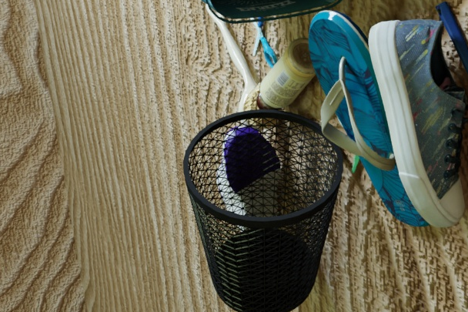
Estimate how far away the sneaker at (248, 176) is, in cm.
118.3
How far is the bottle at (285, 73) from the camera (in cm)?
102.7
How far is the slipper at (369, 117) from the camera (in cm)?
81.5
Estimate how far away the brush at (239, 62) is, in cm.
117.0
